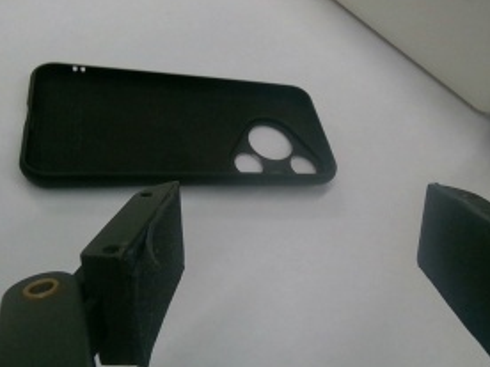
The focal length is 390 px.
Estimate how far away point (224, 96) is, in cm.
24.7
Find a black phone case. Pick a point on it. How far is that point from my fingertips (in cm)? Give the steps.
Where the fingertips would meet: at (297, 211), depth ≈ 11.2 cm
Black phone case: at (139, 128), depth ≈ 21.3 cm
Forward = object depth - fingertip depth = 21.3 - 11.2 = 10.1 cm
Right of the fingertips ≈ -7.8 cm
Down from the fingertips ≈ -4.4 cm
Total distance = √(forward² + right² + down²) = √(10.1² + (-7.8)² + (-4.4)²) = 13.5 cm
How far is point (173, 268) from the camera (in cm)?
9.5
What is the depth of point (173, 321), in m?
0.167
